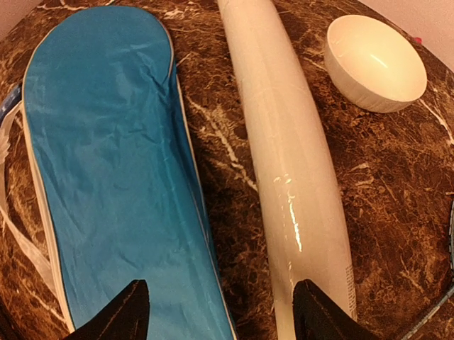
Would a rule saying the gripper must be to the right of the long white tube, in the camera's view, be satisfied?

no

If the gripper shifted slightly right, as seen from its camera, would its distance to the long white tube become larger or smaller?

smaller

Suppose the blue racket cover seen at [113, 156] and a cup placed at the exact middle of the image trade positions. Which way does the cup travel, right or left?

left

